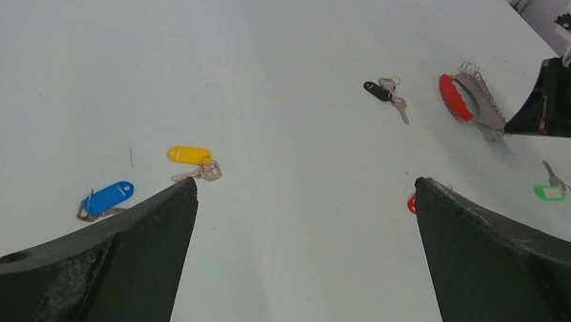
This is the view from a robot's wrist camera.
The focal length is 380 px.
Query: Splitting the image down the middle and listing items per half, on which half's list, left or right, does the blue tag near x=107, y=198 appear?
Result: left
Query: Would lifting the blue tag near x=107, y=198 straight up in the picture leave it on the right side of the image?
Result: no
